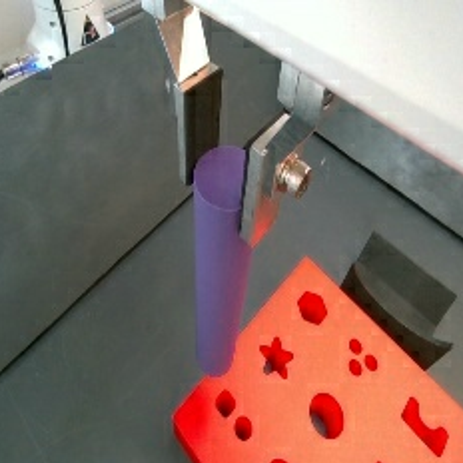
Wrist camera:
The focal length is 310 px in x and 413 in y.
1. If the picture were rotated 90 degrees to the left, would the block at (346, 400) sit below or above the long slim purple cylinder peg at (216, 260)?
Above.
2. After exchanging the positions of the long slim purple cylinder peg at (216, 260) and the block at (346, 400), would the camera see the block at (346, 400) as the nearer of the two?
Yes.
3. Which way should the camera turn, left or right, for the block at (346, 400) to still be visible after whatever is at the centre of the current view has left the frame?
Right.
